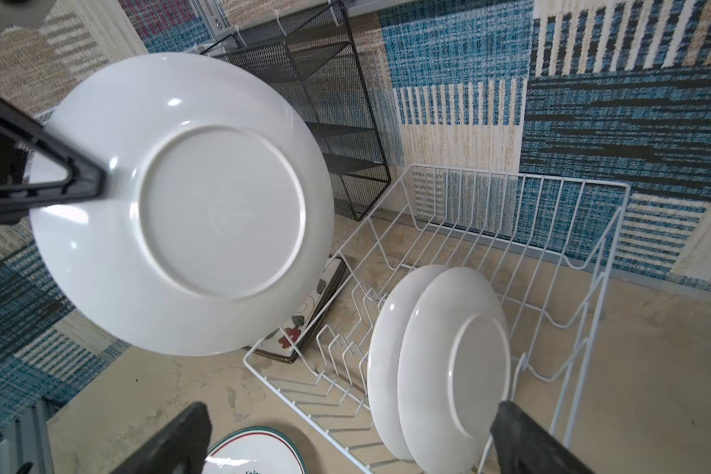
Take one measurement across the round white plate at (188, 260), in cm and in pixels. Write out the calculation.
Physical size: about 19.2 cm
Opposite edges: (159, 351), (210, 58)
Size in pixels = sqrt((210 - 159)^2 + (351 - 58)^2) = 297 px
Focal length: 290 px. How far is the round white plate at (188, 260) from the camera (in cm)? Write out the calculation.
Distance = focal length * physical size / size in pixels = 290 * 19.2 / 297 = 18.7 cm
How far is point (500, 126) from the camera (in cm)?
44.8
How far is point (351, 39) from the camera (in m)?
0.449
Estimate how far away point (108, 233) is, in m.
0.169
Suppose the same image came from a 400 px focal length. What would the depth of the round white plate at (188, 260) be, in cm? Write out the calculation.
Distance = focal length * physical size / size in pixels = 400 * 19.2 / 297 = 25.9 cm
